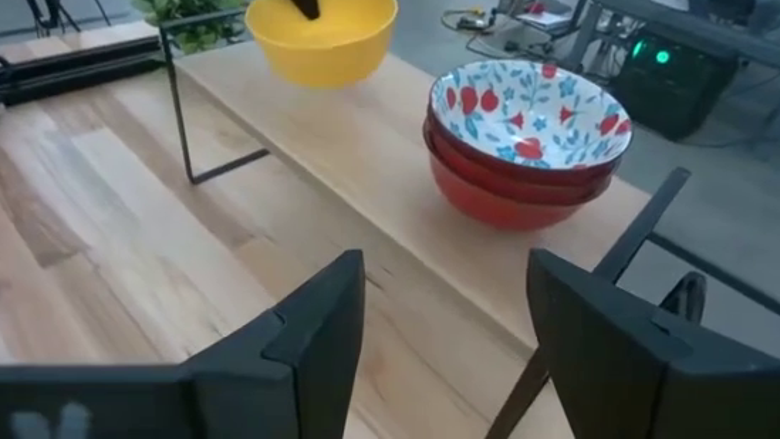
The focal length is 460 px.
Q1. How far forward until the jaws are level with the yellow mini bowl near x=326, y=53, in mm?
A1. 244mm

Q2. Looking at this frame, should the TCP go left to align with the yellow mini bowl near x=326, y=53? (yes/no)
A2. yes

